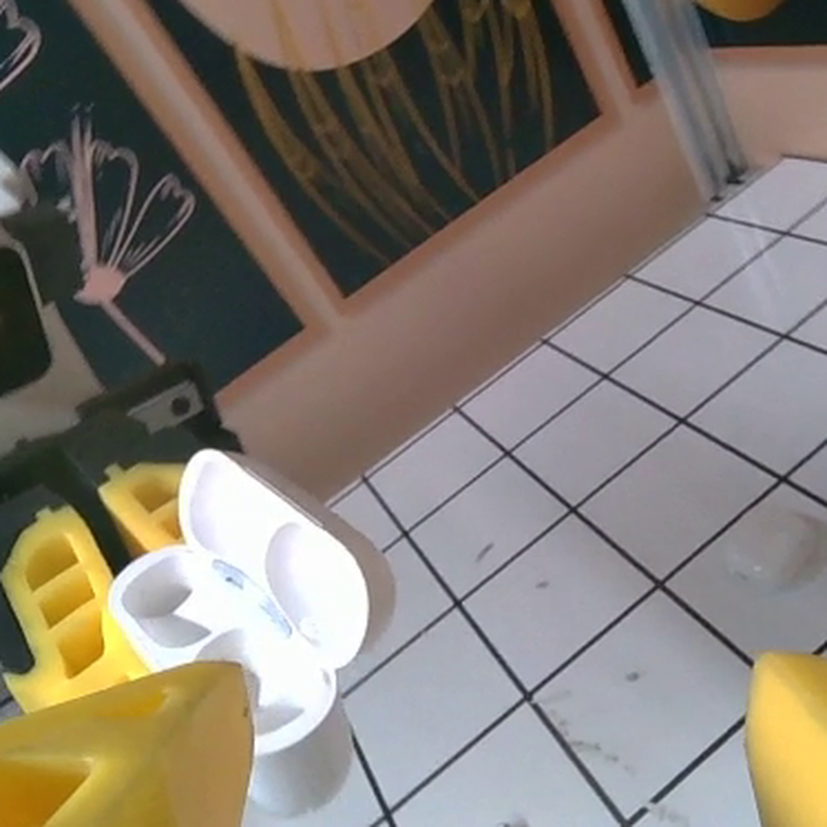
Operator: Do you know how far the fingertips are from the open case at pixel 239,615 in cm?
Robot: 8.3 cm
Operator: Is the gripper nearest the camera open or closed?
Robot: Open
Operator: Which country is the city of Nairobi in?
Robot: Kenya
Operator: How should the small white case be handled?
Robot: Grip its body gently, avoiding the hinged lid
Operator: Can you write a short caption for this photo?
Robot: Robot grippers at work over a tiled surface
